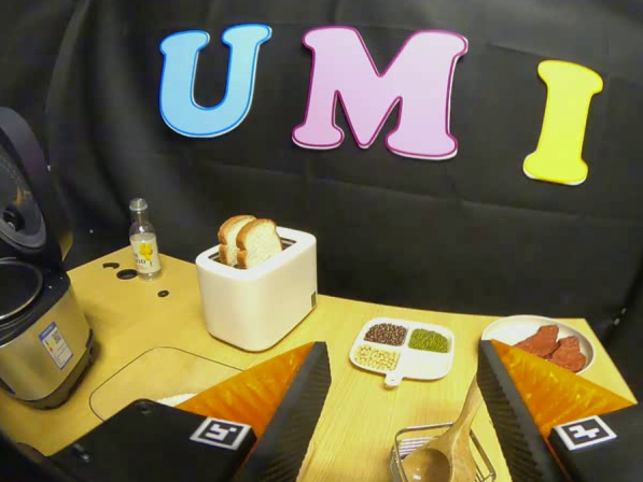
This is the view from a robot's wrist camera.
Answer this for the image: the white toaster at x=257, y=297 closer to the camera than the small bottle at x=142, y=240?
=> yes
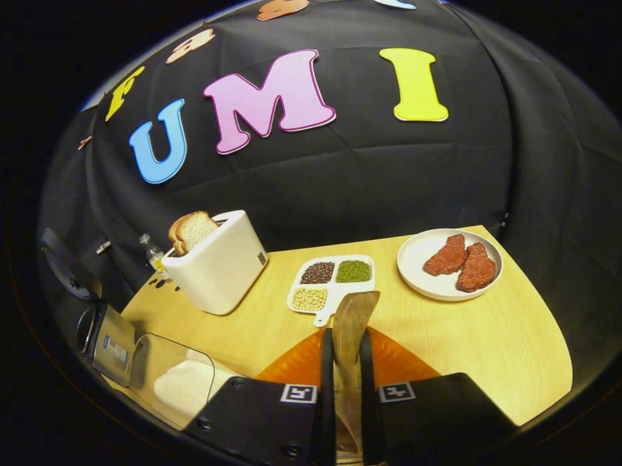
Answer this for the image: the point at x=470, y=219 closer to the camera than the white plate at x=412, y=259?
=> no
